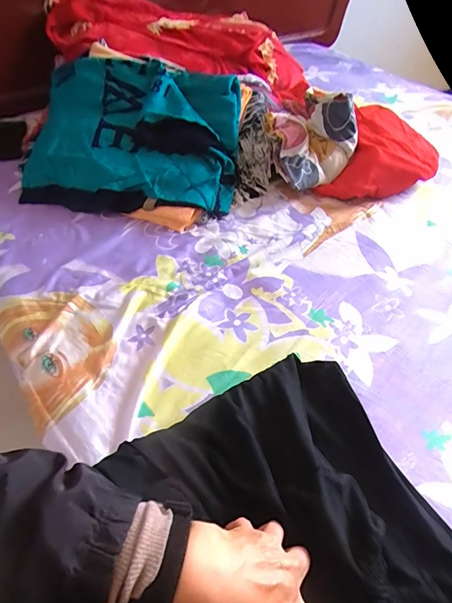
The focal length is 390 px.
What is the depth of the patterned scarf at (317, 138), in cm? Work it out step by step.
Edge pixels: (309, 86), (309, 189)
Real size ~ 20.6 cm
Size in the image = 189 - 86 = 103 px
Distance from the camera = focal length * real size / size in the image = 390 * 20.6 / 103 = 78.0 cm
